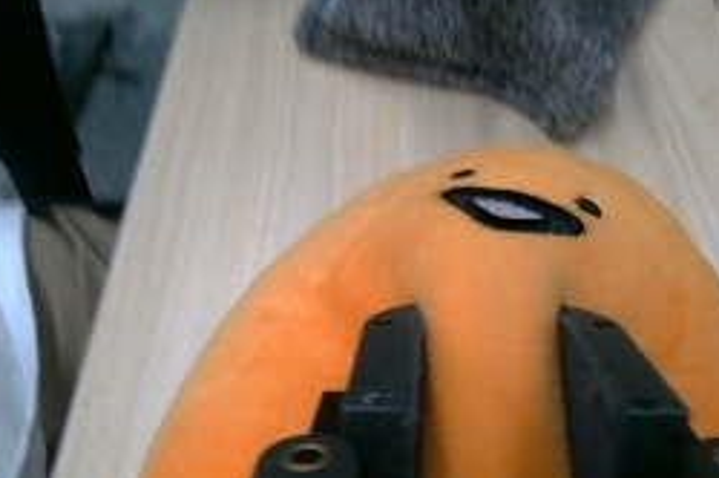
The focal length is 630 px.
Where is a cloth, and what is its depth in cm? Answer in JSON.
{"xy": [504, 30], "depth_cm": 25.2}
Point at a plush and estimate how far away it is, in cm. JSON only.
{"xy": [504, 234], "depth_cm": 11.9}
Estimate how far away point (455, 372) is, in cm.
9.3
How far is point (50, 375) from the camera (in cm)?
29.8
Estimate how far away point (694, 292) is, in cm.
13.7
